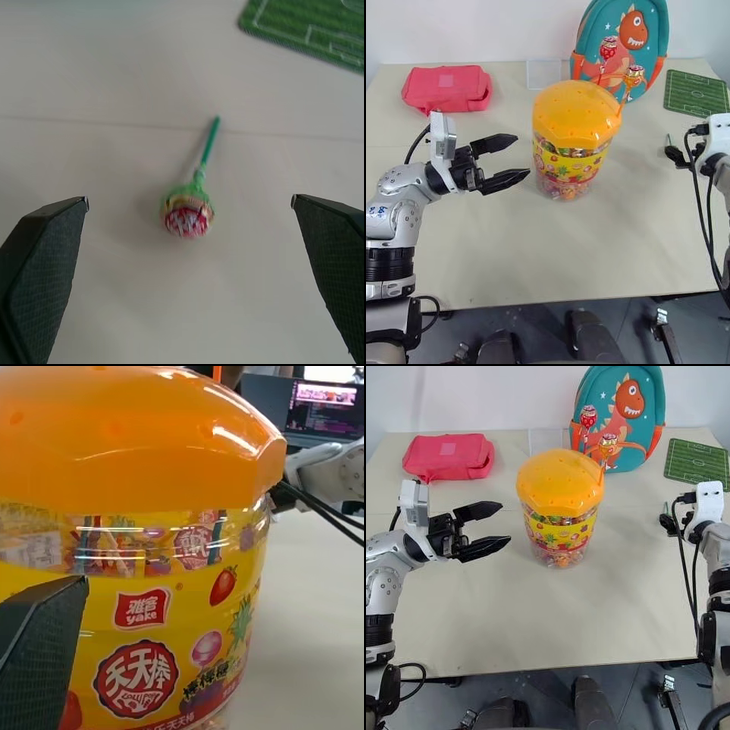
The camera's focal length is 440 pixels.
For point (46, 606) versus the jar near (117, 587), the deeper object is the jar near (117, 587).
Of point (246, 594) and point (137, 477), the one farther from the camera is point (246, 594).
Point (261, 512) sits 16.9 centimetres from the camera.
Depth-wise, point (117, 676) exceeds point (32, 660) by 8.6 centimetres.
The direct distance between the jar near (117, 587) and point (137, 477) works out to 3.7 centimetres.
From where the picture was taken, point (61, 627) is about 8.5 centimetres away.
